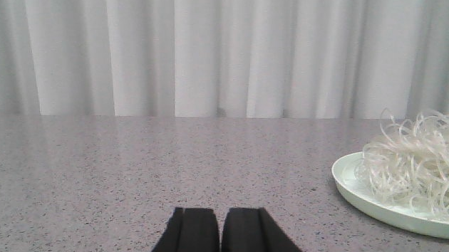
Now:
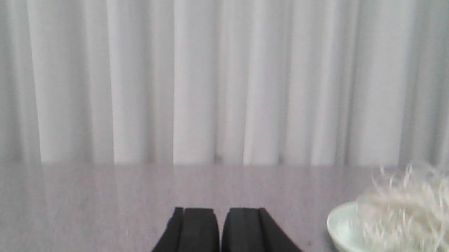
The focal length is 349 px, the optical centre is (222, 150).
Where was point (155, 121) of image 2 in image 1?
[156, 72]
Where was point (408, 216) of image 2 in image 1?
[416, 163]
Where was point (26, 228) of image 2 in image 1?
[27, 175]
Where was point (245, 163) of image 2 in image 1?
[248, 117]
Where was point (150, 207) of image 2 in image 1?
[152, 156]
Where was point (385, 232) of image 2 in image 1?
[392, 178]
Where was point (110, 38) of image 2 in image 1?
out of view
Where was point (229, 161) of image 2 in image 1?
[232, 114]
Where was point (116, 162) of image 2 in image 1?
[117, 115]
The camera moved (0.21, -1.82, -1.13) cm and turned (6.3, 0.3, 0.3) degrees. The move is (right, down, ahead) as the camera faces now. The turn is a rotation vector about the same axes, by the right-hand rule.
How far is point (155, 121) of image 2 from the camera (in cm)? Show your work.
Same point in image 1: (156, 72)
Lens distortion: small
Without the rotation = (156, 72) rotated by (-6.3, -0.3, -0.3) degrees = (155, 112)
Disparity in y = 112 − 121 = -9 px, too small to triangulate
Depth by eye ≈ 74.7 cm
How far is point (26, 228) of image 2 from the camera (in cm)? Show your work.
Same point in image 1: (27, 175)
Lens distortion: small
Without the rotation = (27, 175) rotated by (-6.3, -0.3, -0.3) degrees = (22, 215)
Disparity in y = 215 − 228 = -13 px
Pixels from centre = 215 − 150 = 65 px
Depth = (focal length × move down − pixels from centre × move ahead) ÷ disparity = (349 × (-1.82) − 65 × (-1.13)) ÷ (-13) = (-635.18 − (-73.45)) ÷ (-13) = -561.73 ÷ (-13) = 43.2 cm
